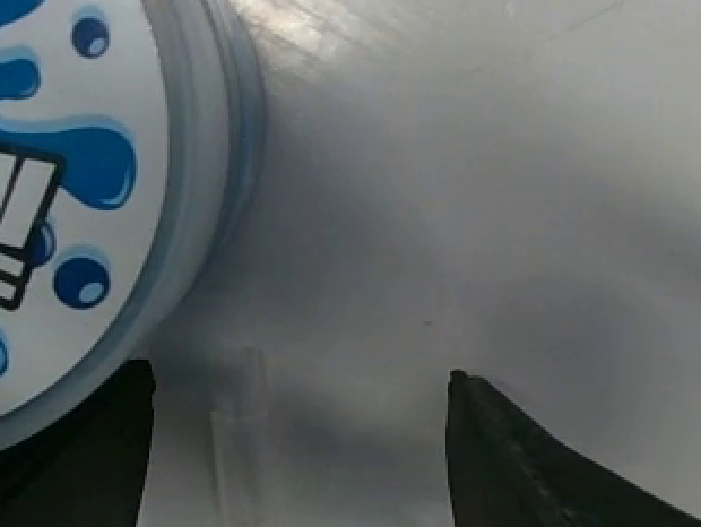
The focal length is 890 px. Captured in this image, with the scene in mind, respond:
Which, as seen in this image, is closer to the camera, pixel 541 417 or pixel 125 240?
pixel 125 240

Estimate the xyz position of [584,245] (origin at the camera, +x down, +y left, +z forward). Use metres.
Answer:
(-0.003, -0.039, 0.148)

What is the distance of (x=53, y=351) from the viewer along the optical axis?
0.258 ft

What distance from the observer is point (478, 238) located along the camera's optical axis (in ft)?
0.48

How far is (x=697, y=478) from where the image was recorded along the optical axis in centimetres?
15.5

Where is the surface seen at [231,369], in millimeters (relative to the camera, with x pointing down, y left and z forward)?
(18, 20, 150)

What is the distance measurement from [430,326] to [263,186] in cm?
3.6

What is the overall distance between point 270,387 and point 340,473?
0.02m

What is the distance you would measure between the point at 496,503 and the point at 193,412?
0.223 ft

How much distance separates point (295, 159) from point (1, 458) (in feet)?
0.22

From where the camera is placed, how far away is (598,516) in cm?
8.4

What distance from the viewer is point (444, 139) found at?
0.476 ft

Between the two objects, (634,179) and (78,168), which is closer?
(78,168)

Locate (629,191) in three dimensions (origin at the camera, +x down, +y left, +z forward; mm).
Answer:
(-12, -46, 147)

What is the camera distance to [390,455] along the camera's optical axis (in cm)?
15.3

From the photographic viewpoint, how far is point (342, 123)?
0.473 ft

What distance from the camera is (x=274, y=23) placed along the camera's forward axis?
0.465 feet

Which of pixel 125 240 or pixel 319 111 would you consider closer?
pixel 125 240

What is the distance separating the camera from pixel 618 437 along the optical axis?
154 mm
